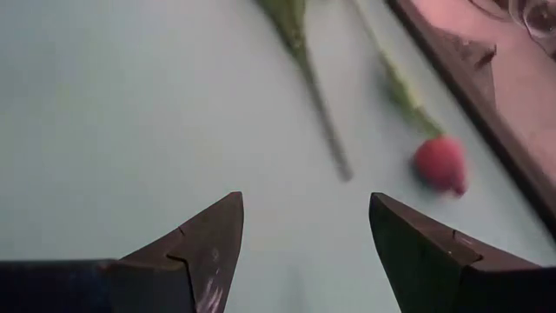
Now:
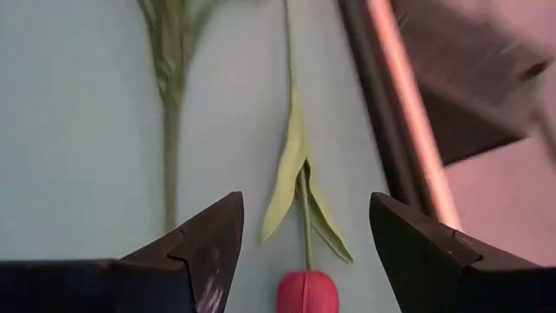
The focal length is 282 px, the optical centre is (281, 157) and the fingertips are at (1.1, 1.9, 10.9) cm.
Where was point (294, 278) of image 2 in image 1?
[431, 146]
